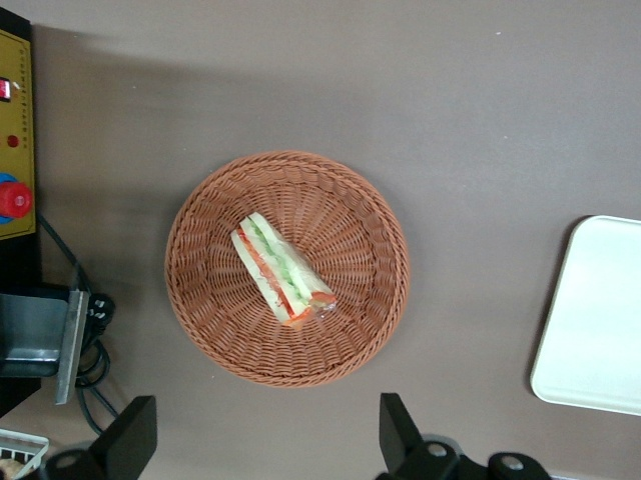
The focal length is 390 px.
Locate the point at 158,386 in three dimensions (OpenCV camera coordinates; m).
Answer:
(-0.237, 0.204, 0.557)

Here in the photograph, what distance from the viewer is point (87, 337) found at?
0.512 meters

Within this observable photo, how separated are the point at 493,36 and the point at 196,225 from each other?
0.422 metres

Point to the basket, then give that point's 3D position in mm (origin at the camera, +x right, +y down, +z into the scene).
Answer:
(200,300), at (-159, 72, 503)

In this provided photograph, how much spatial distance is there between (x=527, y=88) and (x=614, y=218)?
20.1 centimetres

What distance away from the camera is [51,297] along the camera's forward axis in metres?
0.482

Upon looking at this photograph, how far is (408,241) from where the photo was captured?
508mm

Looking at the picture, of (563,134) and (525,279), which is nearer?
(563,134)

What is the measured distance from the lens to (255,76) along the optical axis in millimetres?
475

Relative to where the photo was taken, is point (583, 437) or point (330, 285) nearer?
point (330, 285)

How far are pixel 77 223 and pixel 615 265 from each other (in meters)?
0.713

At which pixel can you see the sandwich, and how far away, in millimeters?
(282, 267), 424 millimeters

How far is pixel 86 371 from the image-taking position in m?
0.532

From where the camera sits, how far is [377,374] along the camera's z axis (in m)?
0.544

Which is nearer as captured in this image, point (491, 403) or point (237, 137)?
point (237, 137)

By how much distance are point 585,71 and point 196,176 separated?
0.494 m

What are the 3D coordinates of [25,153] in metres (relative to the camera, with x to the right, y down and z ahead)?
(-0.363, -0.112, 0.471)

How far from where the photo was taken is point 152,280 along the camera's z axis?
1.731 ft

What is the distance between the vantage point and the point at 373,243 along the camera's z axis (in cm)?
49.6
